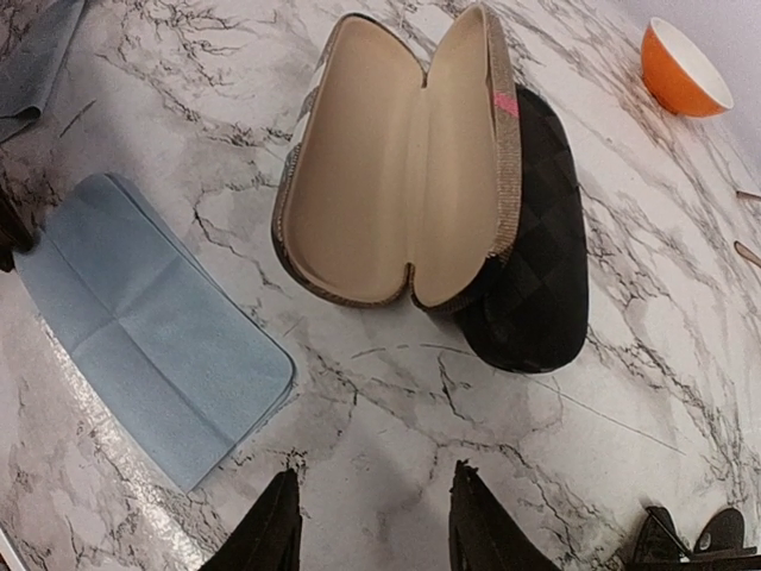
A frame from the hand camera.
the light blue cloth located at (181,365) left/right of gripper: left
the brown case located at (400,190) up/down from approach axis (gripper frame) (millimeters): up: 45
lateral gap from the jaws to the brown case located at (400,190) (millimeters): right: 13
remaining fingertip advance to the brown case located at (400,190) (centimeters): 11.9
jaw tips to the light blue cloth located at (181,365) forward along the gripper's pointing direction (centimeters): 5.6
